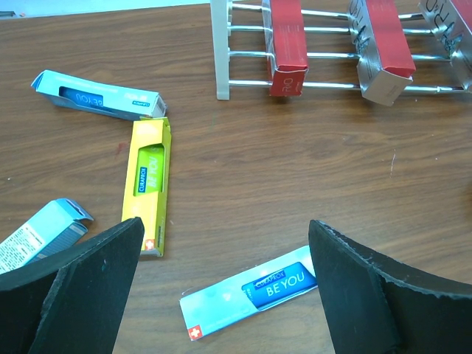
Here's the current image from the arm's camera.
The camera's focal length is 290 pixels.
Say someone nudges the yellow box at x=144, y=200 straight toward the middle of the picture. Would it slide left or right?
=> right
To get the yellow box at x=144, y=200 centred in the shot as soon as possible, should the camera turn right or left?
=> left
